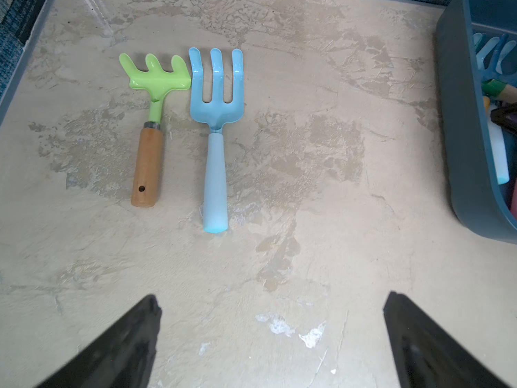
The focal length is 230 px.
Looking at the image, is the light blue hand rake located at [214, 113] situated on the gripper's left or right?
left
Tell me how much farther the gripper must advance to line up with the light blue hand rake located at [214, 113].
219 millimetres
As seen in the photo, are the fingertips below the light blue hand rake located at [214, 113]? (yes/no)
yes
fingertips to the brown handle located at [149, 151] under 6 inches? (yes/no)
no
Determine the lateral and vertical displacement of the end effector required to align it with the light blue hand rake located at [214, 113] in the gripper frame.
left: 76 millimetres and up: 25 millimetres
